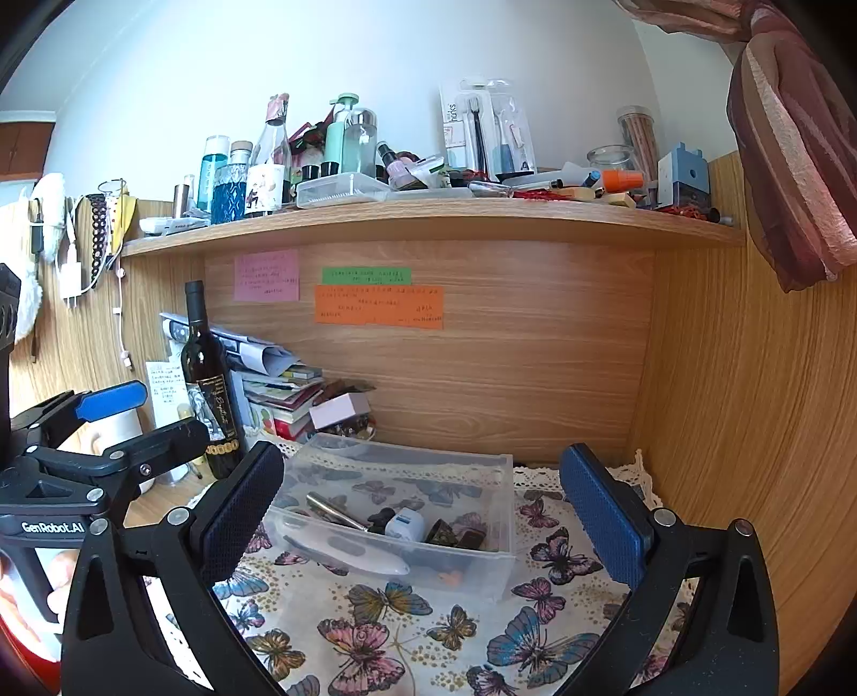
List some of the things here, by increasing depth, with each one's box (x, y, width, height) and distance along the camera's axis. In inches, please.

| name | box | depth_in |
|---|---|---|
| clear plastic bin | [296, 172, 93, 36] | 8.9 |
| clear plastic bin | [386, 187, 88, 14] | 9.2 |
| clear glass bottle | [245, 93, 46, 124] | 11.6 |
| clear glass bottle | [211, 141, 42, 83] | 12.1 |
| clear glass bottle | [340, 108, 38, 70] | 13.2 |
| blue liquid bottle | [196, 135, 34, 76] | 14.3 |
| dark wine bottle | [181, 281, 60, 198] | 14.5 |
| clear plastic bin | [265, 434, 250, 167] | 16.4 |
| book | [250, 403, 61, 38] | 17.7 |
| orange sticky note | [315, 285, 128, 44] | 18.9 |
| green sticky note | [322, 267, 89, 18] | 19.2 |
| book | [280, 364, 43, 16] | 20.0 |
| pink sticky note | [234, 249, 65, 53] | 20.2 |

